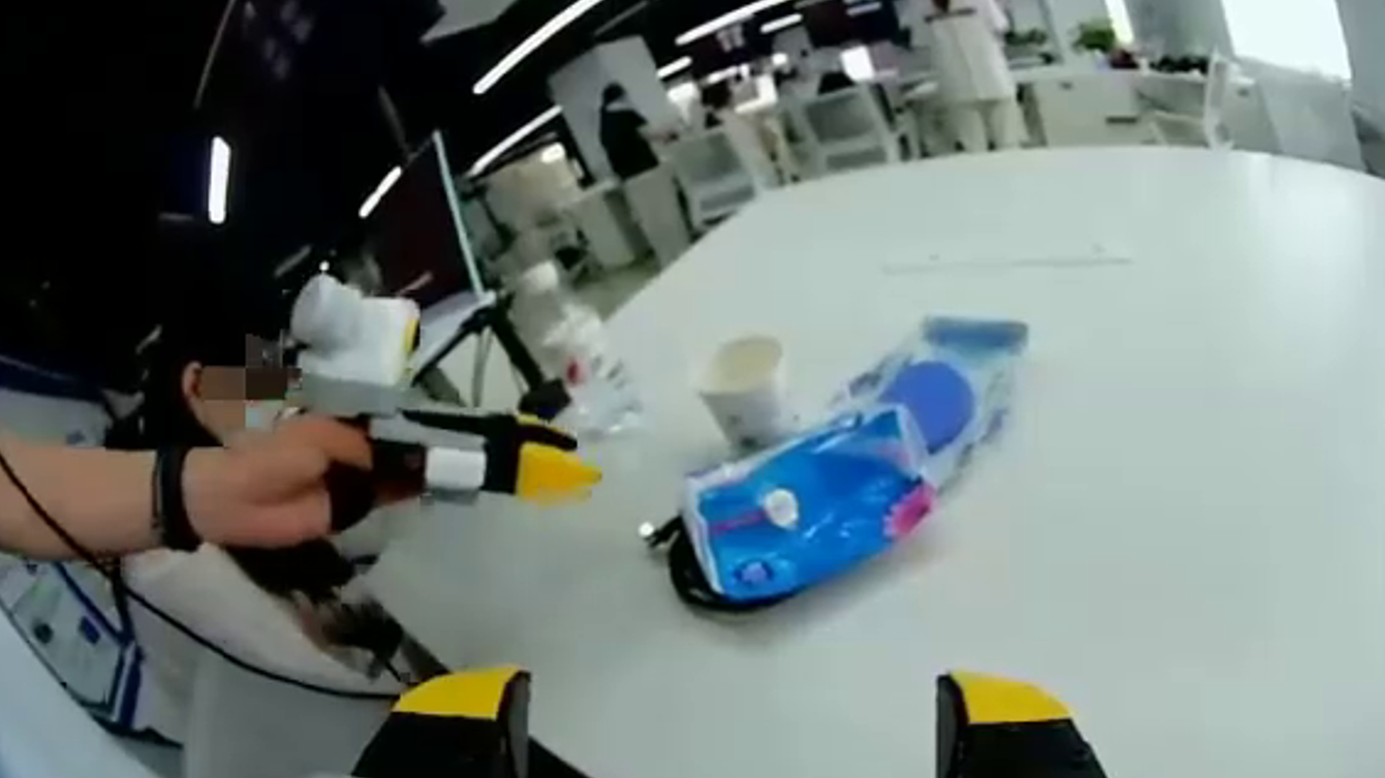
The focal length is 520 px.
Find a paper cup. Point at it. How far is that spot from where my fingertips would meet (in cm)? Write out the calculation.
Where the fingertips would meet: pixel (761, 643), depth ≈ 12.8 cm
Paper cup: pixel (740, 384), depth ≈ 35.0 cm
Ahead = object depth - fingertip depth = 35.0 - 12.8 = 22.2 cm
Right of the fingertips ≈ 0.3 cm
Down from the fingertips ≈ -8.7 cm
Straight-line distance = √(ahead² + right² + down²) = √(22.2² + 0.3² + (-8.7)²) = 23.8 cm
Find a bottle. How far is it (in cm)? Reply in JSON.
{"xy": [561, 327], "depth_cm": 44.3}
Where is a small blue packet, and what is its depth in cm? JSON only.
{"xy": [779, 519], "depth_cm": 28.1}
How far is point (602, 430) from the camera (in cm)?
51.9
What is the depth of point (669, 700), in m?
0.26
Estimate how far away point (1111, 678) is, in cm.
16.4
